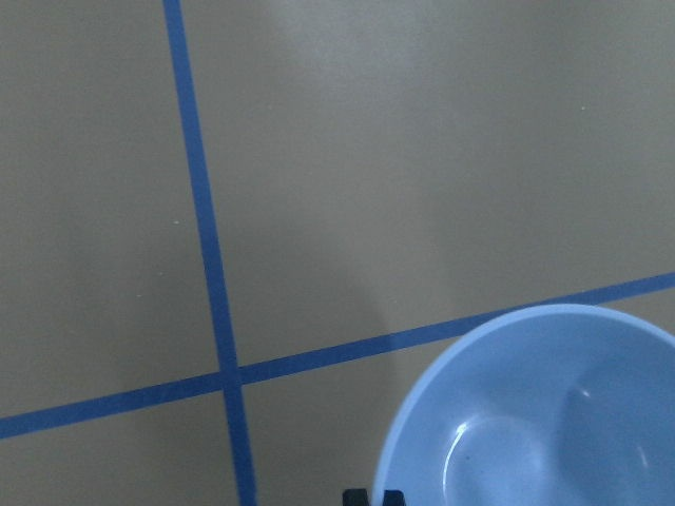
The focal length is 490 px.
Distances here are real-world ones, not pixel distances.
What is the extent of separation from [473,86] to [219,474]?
0.934 feet

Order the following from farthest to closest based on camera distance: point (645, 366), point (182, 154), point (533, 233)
1. point (533, 233)
2. point (182, 154)
3. point (645, 366)

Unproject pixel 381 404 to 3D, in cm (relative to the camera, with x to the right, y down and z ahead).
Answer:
(2.5, 8.5, 27.9)

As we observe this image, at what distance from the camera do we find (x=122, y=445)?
25.1 cm

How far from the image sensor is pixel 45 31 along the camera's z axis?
28.0 cm

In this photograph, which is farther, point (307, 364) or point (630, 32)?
point (630, 32)

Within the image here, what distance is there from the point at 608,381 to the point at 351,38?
0.811 feet

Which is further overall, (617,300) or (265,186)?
(617,300)

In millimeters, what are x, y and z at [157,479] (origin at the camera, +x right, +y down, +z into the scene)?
(-92, 115, 250)

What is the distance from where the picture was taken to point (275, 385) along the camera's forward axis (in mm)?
271

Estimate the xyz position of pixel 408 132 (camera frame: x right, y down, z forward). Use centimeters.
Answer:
(4.6, -7.9, 31.4)

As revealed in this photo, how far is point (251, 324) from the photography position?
10.79 inches

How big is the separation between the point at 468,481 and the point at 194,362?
0.150 meters

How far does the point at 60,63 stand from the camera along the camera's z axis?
28.0 cm

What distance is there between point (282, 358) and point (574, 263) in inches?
7.86

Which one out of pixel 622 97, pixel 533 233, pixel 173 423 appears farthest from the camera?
pixel 622 97

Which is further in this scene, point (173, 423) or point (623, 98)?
point (623, 98)

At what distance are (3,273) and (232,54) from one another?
0.178 meters

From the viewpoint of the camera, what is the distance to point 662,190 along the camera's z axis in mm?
346

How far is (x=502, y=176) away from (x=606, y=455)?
7.08 inches

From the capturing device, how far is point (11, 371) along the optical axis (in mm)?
248

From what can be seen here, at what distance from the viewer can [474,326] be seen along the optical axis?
0.300 meters

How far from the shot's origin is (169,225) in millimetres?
275
